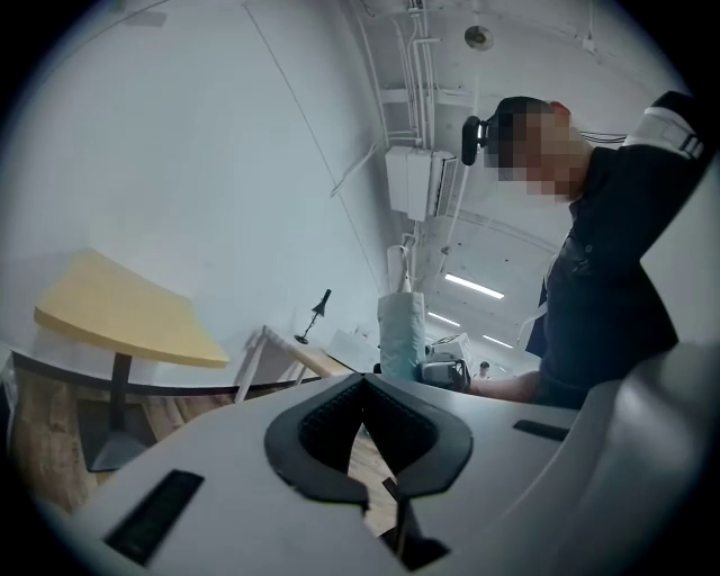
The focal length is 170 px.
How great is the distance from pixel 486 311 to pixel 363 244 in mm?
5626

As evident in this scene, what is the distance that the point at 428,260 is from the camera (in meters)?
4.628

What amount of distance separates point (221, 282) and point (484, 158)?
115.42 inches

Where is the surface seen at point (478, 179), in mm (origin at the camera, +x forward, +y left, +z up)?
(1821, -1634, 1492)

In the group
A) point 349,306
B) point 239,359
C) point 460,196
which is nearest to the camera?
point 239,359

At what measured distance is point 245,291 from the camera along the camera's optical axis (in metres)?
1.092

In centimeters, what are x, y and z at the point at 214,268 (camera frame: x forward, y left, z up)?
(83.7, 87.4, 11.7)

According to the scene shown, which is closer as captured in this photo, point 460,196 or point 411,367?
point 411,367

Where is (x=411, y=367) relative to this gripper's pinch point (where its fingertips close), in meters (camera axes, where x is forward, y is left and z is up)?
(0.092, -0.058, -0.049)

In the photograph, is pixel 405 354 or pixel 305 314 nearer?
pixel 405 354

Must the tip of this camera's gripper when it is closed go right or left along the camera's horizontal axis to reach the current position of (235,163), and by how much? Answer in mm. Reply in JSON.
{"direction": "left", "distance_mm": 708}

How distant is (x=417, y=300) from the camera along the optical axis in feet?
0.734

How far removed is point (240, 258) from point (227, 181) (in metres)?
0.479

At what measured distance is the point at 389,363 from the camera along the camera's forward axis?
216mm

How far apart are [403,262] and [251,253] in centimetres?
114.4

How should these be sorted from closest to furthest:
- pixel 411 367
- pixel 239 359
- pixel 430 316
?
pixel 411 367
pixel 239 359
pixel 430 316

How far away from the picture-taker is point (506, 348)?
215.23 inches

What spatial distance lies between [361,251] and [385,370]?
2.357 metres

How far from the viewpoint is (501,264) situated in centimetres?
313.7

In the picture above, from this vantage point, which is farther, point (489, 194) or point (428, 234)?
point (428, 234)

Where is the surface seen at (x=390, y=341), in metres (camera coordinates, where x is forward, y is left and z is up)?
(0.222, -0.042, -0.073)

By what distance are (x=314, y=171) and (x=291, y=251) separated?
69.7cm

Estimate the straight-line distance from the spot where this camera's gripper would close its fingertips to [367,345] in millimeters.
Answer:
1362

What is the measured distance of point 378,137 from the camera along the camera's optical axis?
1612 millimetres

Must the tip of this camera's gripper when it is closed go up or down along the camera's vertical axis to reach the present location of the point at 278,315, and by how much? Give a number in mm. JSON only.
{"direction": "down", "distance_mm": 204}

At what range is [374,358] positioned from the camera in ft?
4.481

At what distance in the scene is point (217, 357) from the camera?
0.493 m
